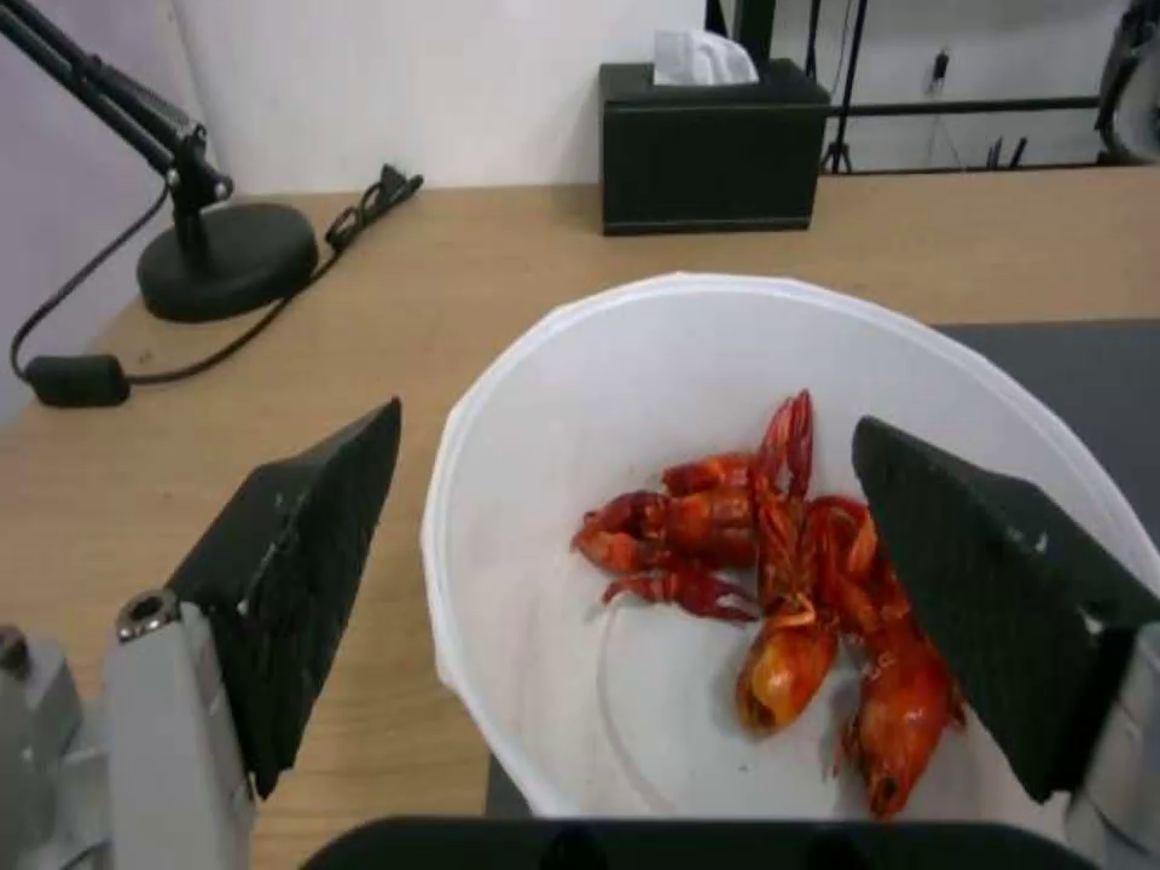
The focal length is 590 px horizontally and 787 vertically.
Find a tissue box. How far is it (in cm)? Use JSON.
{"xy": [695, 158], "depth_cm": 53.7}
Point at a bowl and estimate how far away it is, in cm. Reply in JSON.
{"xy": [602, 708], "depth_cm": 25.3}
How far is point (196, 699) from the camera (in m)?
0.067
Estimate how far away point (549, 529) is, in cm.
28.3
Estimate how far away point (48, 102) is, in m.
0.603
